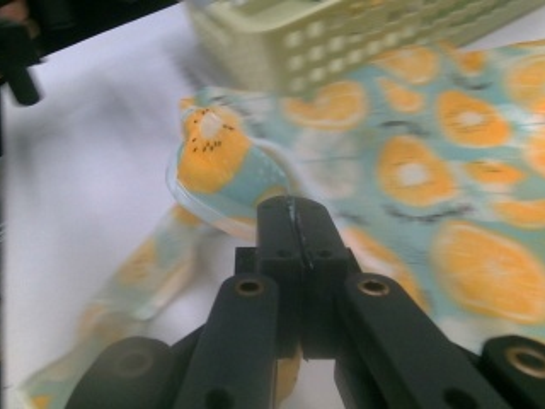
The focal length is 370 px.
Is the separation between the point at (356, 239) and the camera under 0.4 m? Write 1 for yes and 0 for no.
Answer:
1
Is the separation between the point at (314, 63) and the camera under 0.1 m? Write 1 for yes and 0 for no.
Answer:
0
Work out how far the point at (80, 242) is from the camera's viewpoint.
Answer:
0.236 m
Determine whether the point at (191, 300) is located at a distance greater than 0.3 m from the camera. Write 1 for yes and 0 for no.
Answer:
0
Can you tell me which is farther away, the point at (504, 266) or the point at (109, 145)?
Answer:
the point at (109, 145)
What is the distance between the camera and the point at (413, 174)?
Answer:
0.218 m
